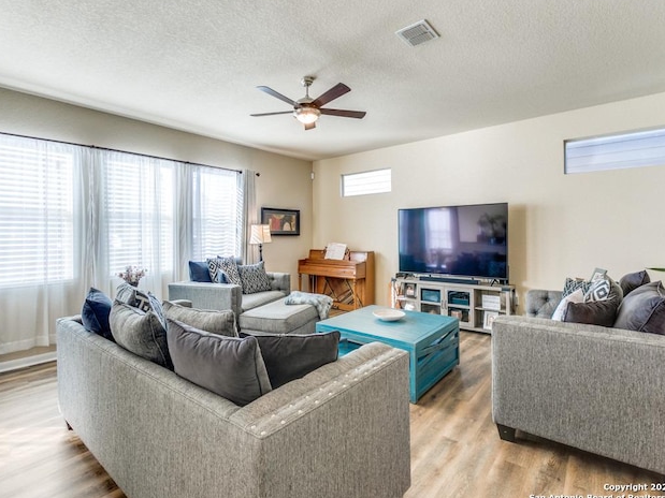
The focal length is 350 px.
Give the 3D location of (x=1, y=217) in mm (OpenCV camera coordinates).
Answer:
(-2902, -280, 3018)

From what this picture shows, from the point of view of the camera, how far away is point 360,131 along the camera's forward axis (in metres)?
4.39

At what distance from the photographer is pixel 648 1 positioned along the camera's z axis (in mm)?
1982

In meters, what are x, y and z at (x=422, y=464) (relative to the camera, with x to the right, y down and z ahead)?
(0.47, 1.12, 1.82)

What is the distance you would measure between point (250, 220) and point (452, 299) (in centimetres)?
299

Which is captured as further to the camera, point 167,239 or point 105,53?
point 167,239

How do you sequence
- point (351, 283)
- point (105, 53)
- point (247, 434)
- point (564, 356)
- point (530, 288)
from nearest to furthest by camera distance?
point (247, 434) < point (564, 356) < point (105, 53) < point (530, 288) < point (351, 283)

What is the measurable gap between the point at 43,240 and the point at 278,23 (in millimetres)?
2942

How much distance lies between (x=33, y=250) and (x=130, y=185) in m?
1.10

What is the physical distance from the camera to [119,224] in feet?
12.3

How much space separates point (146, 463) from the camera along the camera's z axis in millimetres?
1306

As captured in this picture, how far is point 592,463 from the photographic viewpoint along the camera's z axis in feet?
5.90

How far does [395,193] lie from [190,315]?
4.04 m

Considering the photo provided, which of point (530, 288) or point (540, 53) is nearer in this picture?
point (540, 53)

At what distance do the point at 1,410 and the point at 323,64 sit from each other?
3.38m

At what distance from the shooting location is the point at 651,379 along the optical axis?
1.55 metres

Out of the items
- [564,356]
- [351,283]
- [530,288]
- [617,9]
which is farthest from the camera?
[351,283]

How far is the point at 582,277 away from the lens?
12.2 feet

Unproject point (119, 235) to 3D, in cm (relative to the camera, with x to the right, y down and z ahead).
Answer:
(-232, -15, 375)

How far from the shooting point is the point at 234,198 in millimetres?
4927

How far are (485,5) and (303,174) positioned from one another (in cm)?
422

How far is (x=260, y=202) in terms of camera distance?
5304 millimetres

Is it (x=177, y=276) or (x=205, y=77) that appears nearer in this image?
(x=205, y=77)
